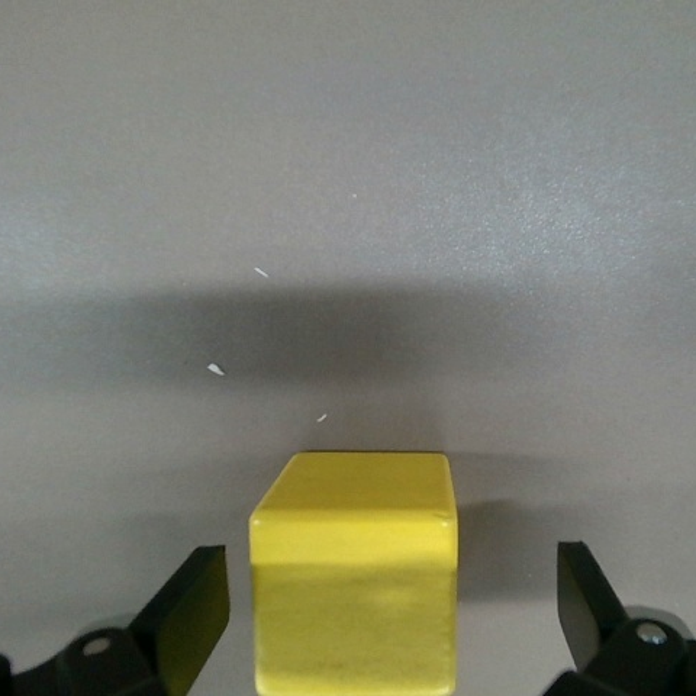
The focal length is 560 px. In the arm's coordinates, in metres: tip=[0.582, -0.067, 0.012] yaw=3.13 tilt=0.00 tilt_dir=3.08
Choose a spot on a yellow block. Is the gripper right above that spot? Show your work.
Yellow block: at (354, 573)
Spot straight below the gripper: (392, 554)
Error right in the picture ≈ -0.007 m
Error up in the picture ≈ 0.013 m, after correcting for the viewing angle (in raw pixels, the point is below the landing spot)
Picture right, in the arm's axes = (cos(yaw), sin(yaw)) = (cos(3.13), sin(3.13)) = (-1.000, 0.012)
Picture up, in the arm's axes = (-sin(yaw), cos(yaw)) = (-0.012, -1.000)
Move = error right · picture right + error up · picture up = -0.007 · (-1.000, 0.012) + 0.013 · (-0.012, -1.000) = (0.007, -0.013) m
Target = tip + move = (0.582, -0.067) + (0.007, -0.013) = (0.589, -0.080) m
Length of the move = √(0.007² + (-0.013)²) = 0.015 m
Lined up (within 0.02 m)? 0.015 < 0.02, so yes
